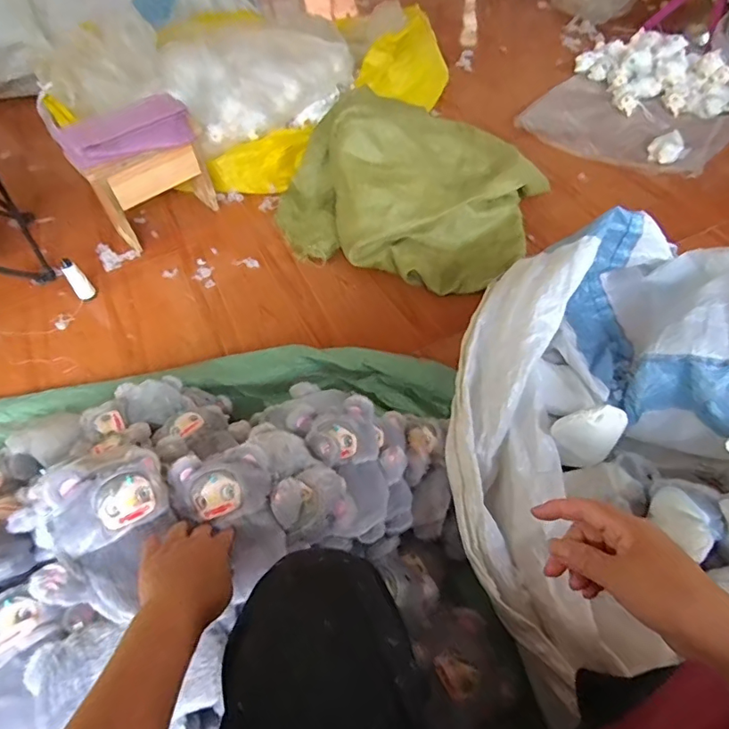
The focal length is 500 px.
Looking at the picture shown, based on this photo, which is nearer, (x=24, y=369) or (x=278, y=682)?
(x=278, y=682)

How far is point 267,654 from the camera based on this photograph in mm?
377

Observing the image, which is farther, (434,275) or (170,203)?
(170,203)

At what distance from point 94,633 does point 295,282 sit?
0.846m

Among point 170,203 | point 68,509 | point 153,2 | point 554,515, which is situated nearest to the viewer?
point 554,515

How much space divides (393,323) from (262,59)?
34.82 inches

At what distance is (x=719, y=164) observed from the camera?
1.451m

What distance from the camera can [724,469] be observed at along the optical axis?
81.5cm

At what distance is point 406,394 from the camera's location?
96.5 cm

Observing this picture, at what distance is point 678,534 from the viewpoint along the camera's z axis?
676 millimetres

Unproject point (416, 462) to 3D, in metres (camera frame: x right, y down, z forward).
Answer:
(0.078, 0.148, 0.756)

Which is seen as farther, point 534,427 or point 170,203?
point 170,203

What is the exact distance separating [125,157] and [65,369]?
49.7 cm

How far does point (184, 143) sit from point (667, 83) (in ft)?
4.640

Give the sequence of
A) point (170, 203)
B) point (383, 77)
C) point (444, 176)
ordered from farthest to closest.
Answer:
point (383, 77), point (170, 203), point (444, 176)

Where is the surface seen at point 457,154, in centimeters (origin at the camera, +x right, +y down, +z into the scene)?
(23.5, -53.1, 127.1)

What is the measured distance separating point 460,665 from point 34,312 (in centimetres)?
122.9

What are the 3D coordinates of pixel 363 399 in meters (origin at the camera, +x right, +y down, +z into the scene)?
(-0.002, 0.052, 0.745)

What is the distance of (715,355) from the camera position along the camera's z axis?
29.39 inches

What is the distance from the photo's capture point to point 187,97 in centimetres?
133.1

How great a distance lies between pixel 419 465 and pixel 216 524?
0.302m

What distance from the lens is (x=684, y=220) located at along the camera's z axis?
137.2cm

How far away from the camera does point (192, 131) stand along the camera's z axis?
3.879 feet
